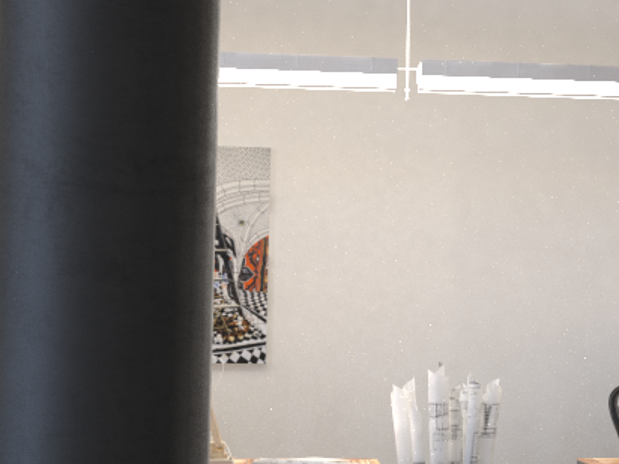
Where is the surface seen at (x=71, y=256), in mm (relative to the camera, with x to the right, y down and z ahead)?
(-494, 50, 2850)

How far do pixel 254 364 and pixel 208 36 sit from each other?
14.6ft

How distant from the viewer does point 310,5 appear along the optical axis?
295 inches

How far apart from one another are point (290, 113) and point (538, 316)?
179cm

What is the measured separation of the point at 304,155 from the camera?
24.4ft

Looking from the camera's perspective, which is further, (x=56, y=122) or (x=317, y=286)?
(x=317, y=286)

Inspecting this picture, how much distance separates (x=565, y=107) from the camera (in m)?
7.48

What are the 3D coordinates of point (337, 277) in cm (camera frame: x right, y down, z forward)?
(16, 25, 739)

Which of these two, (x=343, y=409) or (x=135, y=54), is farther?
(x=343, y=409)

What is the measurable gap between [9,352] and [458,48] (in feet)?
16.5

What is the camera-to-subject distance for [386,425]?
734 centimetres

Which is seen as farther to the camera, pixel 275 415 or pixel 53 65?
pixel 275 415

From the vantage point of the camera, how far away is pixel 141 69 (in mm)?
2905

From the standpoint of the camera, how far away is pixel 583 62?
7504 millimetres

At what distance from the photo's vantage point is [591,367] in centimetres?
738

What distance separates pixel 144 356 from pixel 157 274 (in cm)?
18

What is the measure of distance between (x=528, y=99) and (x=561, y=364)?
1.51 metres

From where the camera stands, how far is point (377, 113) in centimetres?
746

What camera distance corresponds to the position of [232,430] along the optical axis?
7.32 meters

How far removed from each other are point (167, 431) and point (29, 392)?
30cm

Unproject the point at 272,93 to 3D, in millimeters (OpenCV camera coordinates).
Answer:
(-200, -768, 7454)
